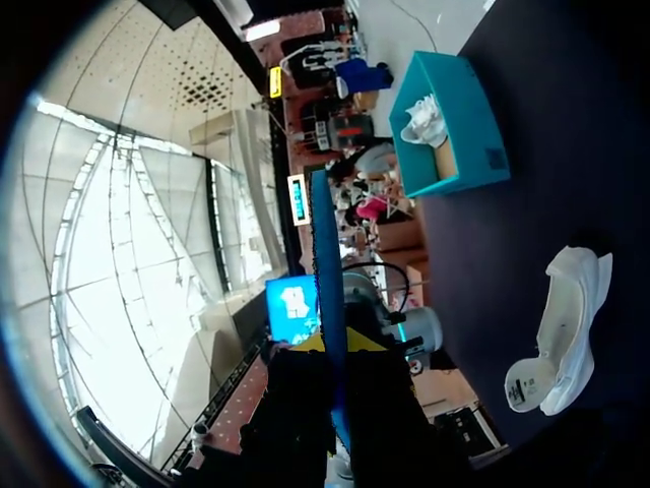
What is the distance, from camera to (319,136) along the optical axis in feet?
16.081

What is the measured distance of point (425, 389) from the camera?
8.634 feet

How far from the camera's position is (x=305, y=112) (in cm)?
564.7

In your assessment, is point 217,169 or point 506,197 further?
point 217,169

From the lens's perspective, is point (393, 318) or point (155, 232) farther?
point (155, 232)

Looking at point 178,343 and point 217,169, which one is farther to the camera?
point 217,169

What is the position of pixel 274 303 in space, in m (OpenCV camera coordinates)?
(-0.514, 0.425, 1.616)

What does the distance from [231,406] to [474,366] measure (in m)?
3.764

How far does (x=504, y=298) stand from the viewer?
0.385 metres

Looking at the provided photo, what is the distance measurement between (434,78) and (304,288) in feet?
5.091

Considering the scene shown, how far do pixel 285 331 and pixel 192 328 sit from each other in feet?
12.325

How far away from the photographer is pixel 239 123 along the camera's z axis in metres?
5.085

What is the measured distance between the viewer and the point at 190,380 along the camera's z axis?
2910mm

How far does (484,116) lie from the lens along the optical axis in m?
0.286

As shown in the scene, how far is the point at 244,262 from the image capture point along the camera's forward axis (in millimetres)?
6037

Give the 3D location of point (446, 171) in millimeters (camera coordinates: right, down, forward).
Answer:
(338, -248, 583)

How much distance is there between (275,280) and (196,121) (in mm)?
5827

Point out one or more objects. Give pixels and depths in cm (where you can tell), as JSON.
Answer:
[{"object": "shoe", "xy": [569, 306]}, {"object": "insole", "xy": [327, 263], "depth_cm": 8.5}]
